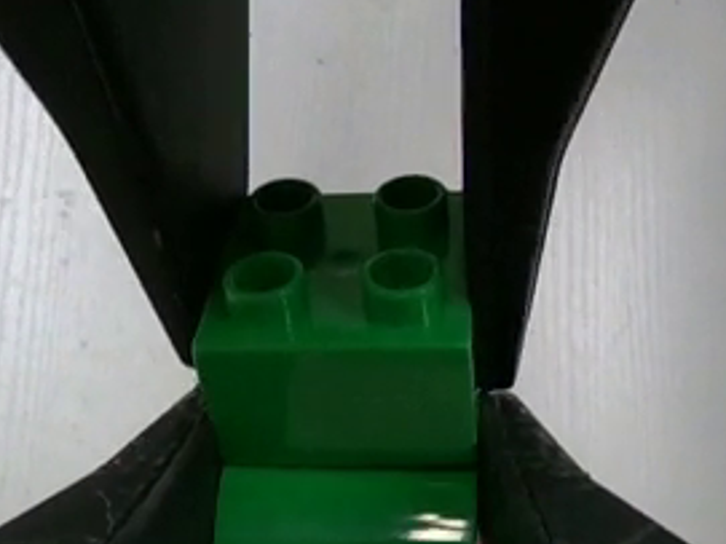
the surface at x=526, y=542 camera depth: 89mm
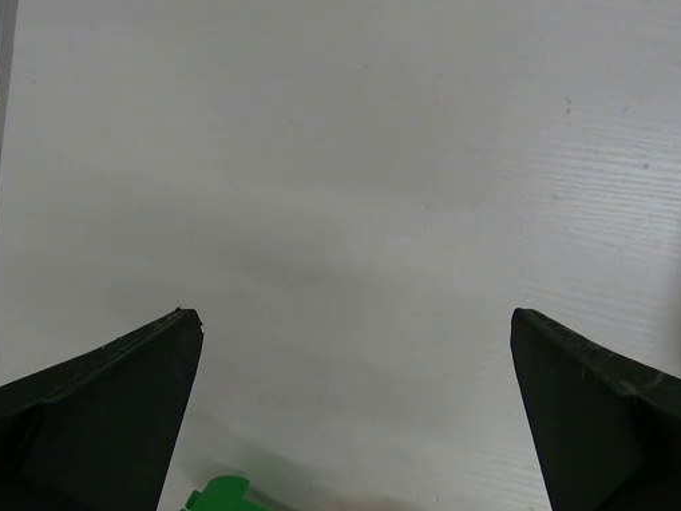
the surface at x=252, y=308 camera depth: 286mm
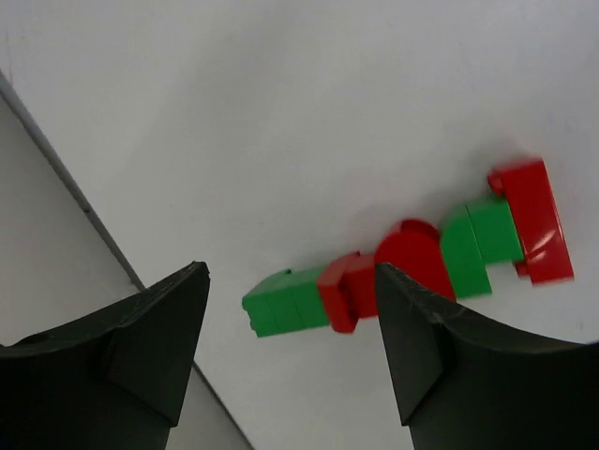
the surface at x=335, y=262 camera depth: 255mm
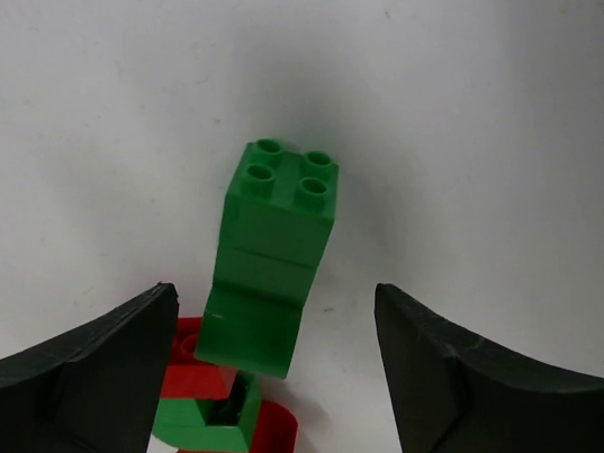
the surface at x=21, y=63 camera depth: 137mm
